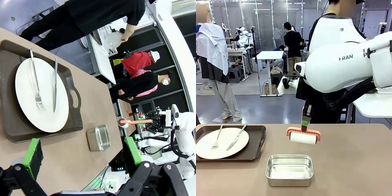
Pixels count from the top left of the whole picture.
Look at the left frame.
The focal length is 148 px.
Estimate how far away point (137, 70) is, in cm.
264.8
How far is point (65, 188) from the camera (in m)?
0.445
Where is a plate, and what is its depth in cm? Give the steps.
Pixel: (42, 94)
Opposite edges: (24, 60), (59, 130)
Size in the image = sqrt((59 - 24)^2 + (130 - 60)^2) = 78 px
Real size ≈ 25.1 cm
Depth = focal length * real size / size in the image = 148 * 25.1 / 78 = 47.6 cm
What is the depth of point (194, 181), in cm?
238.5
